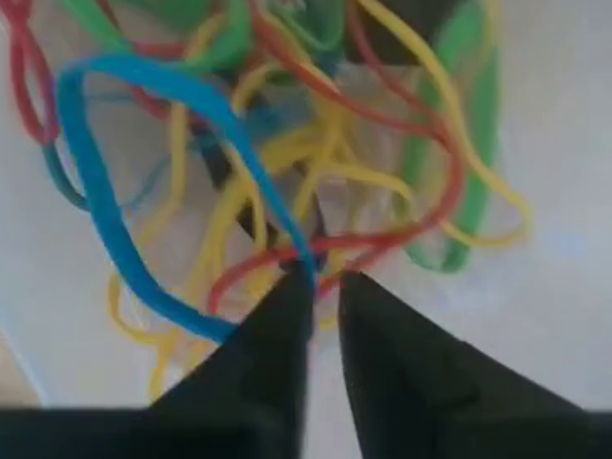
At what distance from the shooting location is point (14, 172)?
0.137 m

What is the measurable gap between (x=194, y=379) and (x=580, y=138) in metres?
0.149

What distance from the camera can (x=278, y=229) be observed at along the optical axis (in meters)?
0.125

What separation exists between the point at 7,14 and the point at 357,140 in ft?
0.290

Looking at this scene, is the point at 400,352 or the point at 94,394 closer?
the point at 400,352

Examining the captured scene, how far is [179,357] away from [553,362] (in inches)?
5.03

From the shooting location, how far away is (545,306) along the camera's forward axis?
0.611 feet

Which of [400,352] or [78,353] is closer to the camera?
[400,352]

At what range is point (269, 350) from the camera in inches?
2.77

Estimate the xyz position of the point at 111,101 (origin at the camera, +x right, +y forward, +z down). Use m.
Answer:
(-0.048, 0.130, -0.031)

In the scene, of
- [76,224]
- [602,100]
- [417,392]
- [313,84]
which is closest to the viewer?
[417,392]

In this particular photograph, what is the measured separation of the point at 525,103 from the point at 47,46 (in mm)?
130

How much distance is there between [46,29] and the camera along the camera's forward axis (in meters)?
0.124

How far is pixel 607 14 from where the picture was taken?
15.8 centimetres

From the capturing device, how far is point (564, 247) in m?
0.180

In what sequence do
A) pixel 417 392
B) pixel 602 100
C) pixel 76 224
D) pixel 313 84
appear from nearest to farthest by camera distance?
pixel 417 392, pixel 313 84, pixel 76 224, pixel 602 100

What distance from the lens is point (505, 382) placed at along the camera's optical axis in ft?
0.216

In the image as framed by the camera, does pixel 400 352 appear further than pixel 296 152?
No

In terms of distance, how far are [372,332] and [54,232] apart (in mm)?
100

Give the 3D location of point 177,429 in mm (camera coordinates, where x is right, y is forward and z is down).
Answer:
(-8, 34, 13)

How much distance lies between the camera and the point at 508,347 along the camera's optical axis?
189 mm

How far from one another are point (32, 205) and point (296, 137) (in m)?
0.075

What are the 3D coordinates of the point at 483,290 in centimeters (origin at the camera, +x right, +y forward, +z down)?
(5.6, 17.9, 1.9)
